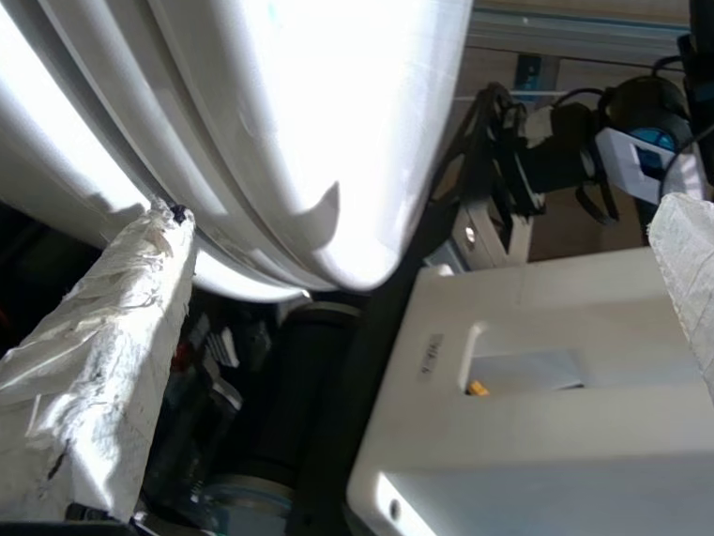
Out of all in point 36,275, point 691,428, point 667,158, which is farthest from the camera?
point 667,158

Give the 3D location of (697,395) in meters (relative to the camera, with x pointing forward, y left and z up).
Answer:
(0.288, -0.163, -0.061)

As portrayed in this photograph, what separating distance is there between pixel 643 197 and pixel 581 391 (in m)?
0.324

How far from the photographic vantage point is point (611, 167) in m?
0.570

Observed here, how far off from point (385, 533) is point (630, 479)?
14.2 cm

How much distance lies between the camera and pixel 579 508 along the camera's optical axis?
321mm

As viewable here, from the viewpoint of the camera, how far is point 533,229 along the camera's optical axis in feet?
2.127

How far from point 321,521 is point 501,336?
0.159 m

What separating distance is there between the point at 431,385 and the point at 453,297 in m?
0.075

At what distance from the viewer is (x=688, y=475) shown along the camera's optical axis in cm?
28.0

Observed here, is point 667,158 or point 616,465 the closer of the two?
point 616,465

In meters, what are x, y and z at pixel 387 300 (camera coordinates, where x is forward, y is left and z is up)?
(0.458, -0.023, -0.024)

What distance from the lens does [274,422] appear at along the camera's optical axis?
1.471 feet

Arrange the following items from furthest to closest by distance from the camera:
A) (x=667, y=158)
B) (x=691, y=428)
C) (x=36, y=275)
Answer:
1. (x=667, y=158)
2. (x=36, y=275)
3. (x=691, y=428)

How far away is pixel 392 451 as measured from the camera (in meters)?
0.358

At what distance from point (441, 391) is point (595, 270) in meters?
0.124

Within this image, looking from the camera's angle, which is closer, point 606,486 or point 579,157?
point 606,486

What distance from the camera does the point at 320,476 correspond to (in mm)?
374

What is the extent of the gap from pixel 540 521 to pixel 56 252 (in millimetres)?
337

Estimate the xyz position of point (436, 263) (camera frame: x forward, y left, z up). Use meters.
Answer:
(0.478, -0.063, 0.004)

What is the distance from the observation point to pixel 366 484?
352mm

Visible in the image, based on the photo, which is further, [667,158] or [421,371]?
[667,158]

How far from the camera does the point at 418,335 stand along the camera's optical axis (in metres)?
0.417
